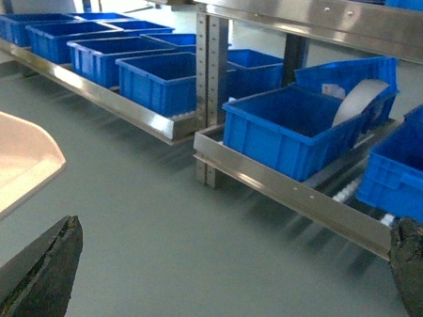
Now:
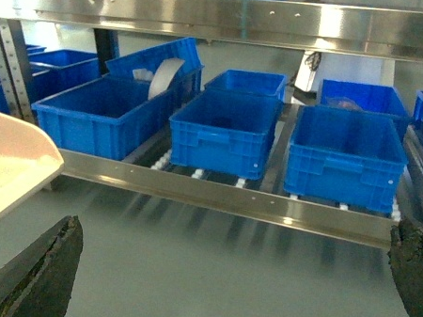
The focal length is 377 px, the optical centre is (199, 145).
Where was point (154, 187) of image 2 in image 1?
[330, 219]
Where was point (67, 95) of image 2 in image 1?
[254, 100]
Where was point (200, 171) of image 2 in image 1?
[391, 217]
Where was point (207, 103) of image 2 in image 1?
[406, 138]
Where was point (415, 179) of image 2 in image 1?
out of view
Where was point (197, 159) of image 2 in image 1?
[391, 203]
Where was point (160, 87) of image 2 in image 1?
[354, 109]
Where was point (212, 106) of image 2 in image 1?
[411, 142]
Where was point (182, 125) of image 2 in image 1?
[384, 161]
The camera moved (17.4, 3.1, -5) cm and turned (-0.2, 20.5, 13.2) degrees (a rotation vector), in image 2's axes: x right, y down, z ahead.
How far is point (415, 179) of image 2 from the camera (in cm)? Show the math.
Same point in image 1: out of view, so can't triangulate
Estimated depth ≈ 125.8 cm
